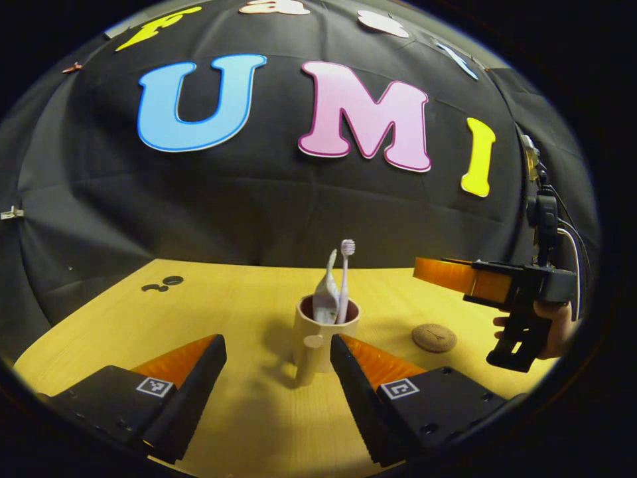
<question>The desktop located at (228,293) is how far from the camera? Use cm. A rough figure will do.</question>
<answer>Depth: 38 cm.</answer>
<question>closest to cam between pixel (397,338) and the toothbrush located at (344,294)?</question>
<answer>That's the toothbrush located at (344,294).</answer>
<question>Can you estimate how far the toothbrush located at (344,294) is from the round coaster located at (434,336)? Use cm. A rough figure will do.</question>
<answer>Just about 23 cm.</answer>
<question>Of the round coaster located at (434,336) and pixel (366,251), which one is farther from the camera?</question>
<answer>pixel (366,251)</answer>
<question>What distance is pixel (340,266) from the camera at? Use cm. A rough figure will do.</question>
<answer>58 cm or so.</answer>
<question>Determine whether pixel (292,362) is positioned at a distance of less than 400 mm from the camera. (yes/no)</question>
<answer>yes</answer>
